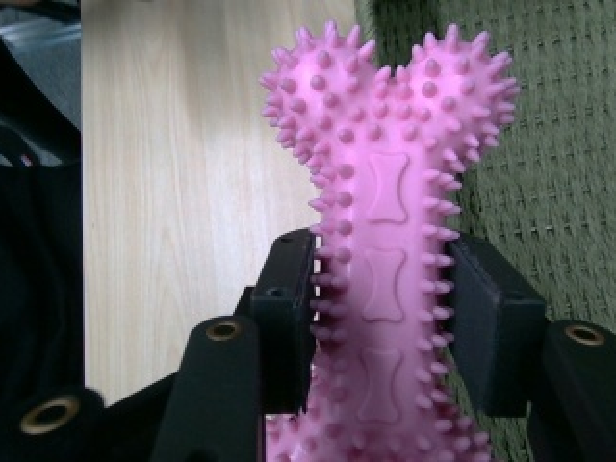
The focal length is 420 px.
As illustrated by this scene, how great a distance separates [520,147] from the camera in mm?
267

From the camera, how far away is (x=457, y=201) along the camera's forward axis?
0.877ft

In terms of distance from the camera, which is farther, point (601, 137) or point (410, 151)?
point (601, 137)

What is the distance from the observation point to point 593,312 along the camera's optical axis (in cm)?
23.6

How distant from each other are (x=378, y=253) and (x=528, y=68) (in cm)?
27.4

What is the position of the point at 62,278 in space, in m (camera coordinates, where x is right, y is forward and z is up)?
(-0.229, 0.407, -0.044)

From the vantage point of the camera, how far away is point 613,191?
0.812ft

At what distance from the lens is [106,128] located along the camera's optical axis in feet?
1.167

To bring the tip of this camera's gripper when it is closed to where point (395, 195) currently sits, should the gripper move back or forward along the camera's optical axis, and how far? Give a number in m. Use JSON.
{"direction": "back", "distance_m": 0.039}

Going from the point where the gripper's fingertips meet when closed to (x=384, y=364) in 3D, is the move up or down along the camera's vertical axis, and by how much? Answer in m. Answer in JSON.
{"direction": "down", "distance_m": 0.016}

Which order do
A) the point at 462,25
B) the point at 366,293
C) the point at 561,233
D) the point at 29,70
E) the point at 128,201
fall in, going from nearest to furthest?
the point at 366,293 → the point at 561,233 → the point at 462,25 → the point at 128,201 → the point at 29,70

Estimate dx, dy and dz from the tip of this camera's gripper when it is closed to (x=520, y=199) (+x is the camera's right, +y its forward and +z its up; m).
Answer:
(0.120, 0.148, 0.027)

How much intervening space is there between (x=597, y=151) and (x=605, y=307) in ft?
0.325

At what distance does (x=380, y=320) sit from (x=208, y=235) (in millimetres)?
255

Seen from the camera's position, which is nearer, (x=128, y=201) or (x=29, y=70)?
(x=128, y=201)

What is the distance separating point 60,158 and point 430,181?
66.5cm

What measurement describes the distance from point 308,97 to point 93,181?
1.049ft

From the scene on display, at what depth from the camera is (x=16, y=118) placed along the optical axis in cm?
53.6

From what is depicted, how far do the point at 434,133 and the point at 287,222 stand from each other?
0.756 feet

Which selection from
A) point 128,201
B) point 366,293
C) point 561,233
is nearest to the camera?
point 366,293

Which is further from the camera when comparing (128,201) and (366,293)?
(128,201)

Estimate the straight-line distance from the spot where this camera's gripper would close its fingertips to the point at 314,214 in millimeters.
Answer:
184

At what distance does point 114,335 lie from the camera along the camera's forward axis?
0.313 metres

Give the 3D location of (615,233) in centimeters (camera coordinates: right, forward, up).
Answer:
(18.8, 24.2, -0.2)

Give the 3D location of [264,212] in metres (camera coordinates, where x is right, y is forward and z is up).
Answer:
(-0.031, 0.306, 0.013)

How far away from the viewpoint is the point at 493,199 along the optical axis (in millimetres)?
263

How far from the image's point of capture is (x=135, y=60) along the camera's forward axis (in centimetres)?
36.5
